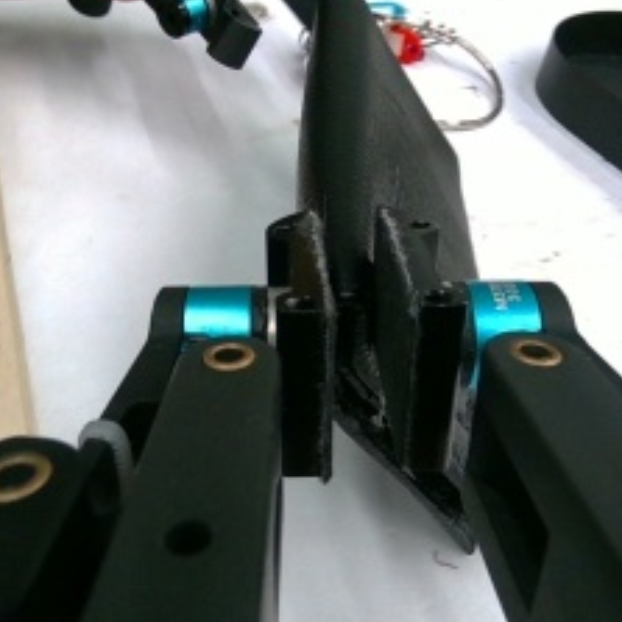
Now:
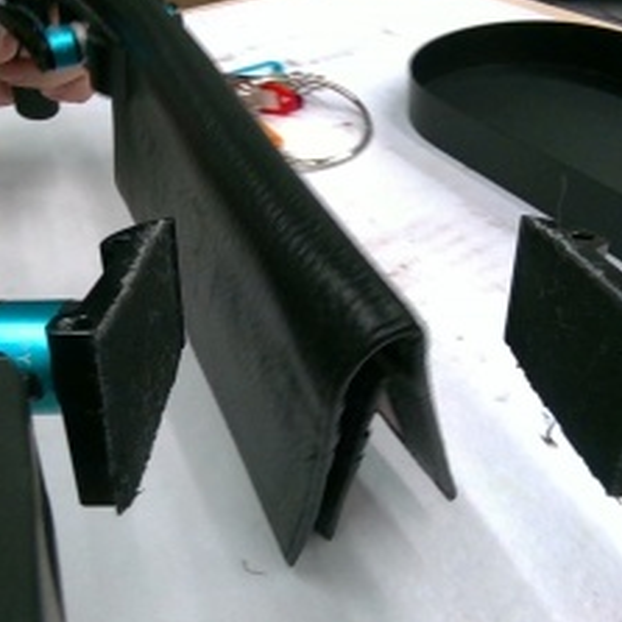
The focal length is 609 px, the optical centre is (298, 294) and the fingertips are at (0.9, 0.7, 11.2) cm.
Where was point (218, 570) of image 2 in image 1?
[405, 556]
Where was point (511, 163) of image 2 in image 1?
out of view
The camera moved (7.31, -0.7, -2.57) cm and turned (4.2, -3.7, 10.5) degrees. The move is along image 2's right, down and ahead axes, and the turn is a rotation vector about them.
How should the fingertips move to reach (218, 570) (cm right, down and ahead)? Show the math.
Same point in image 1: (405, 556)
Lens distortion: small
Without the rotation = (405, 556) rotated by (-4.2, 3.7, -10.5) degrees = (503, 586)
Parallax in x = 503 − 218 = 285 px
Pixels from centre = 503 − 298 = 205 px
Depth = (focal length × move right − pixels from centre × move ahead) / parallax = (609 × 7.31 − 205 × (-2.57)) / 285 = (4451.79 − (-526.85)) / 285 = 4978.64 / 285 = 17.5 cm
Right of the camera = (x − centre x) × depth / focal length = (218 − 298) × 17.5 / 609 = -2.3 cm
Down from the camera = (y − centre y) × depth / focal length = (570 − 294) × 17.5 / 609 = 7.9 cm
From the fingertips = (right, down, depth) − fingertips = (-2.3, 7.9, 17.5) − (0.9, 0.7, 11.2) = (-3.2, 7.2, 6.3) cm
Would closing now pinch that exact spot? no
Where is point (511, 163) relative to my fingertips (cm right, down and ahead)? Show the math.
Same point in image 1: out of view, so can't triangulate
Depth by eye ≈ 30.0 cm
Right of the camera = (x − centre x) × depth / focal length = (511 − 298) × 30.0 / 609 = 10.5 cm
Down from the camera = (y − centre y) × depth / focal length = (163 − 294) × 30.0 / 609 = -6.5 cm
From the fingertips = (right, down, depth) − fingertips = (10.5, -6.5, 30.0) − (0.9, 0.7, 11.2) = (9.6, -7.2, 18.8) cm
Would closing now pinch that exact spot? no
